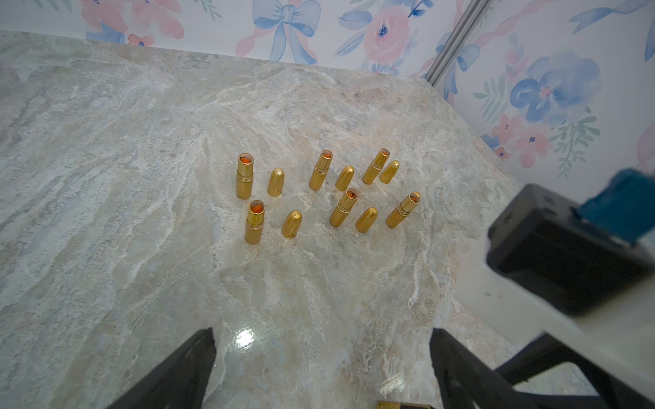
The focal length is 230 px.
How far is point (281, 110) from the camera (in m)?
0.41
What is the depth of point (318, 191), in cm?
33.8
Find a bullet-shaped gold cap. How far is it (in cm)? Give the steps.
Position in the image: (344, 179)
Edge pixels: (338, 190), (351, 166)
Span in pixels = √((351 − 338)² + (190 − 166)²) = 27 px
Actual span ≈ 4.0 cm
Depth = focal length × actual span / span in pixels = 230 × 4.0 / 27 = 34.1 cm
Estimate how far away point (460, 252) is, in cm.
36.0
